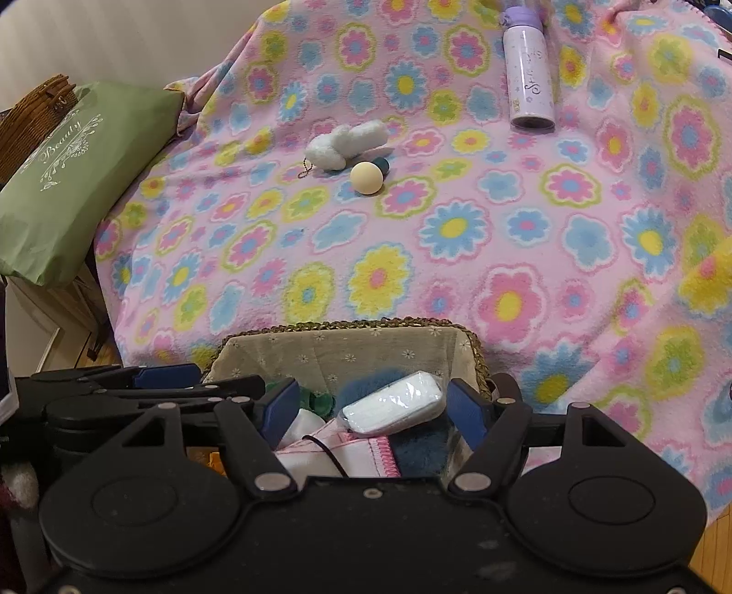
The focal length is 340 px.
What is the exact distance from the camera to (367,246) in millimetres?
316

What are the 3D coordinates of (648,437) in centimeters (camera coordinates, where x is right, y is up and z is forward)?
(21.0, -10.5, 18.6)

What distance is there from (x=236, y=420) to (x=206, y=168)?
0.580 m

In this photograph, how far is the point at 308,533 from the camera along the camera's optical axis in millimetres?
44

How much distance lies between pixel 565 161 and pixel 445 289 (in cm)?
22.6

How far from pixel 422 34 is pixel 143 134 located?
0.515 m

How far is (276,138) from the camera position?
50.6cm

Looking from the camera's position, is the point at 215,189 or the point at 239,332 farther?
the point at 215,189

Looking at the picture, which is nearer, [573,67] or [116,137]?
[573,67]

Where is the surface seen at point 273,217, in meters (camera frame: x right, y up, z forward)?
(-0.129, 0.105, 0.409)

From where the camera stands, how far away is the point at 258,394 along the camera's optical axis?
186mm

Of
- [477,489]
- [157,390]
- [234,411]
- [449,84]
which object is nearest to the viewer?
[477,489]

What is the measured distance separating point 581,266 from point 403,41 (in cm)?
40.5

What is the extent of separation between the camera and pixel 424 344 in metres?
0.257

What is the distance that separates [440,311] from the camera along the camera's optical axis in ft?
0.870

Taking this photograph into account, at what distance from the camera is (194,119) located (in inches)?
21.90

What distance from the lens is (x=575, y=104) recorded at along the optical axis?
336mm

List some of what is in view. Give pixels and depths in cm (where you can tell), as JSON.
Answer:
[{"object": "white plush toy", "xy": [346, 144], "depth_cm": 41.1}, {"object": "green bag", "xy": [78, 174]}, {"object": "cream ball", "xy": [366, 178], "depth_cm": 36.9}, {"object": "woven basket", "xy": [348, 343], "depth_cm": 27.7}, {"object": "wicker basket", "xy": [32, 119]}, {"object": "lilac bottle", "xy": [529, 87], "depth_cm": 34.6}]
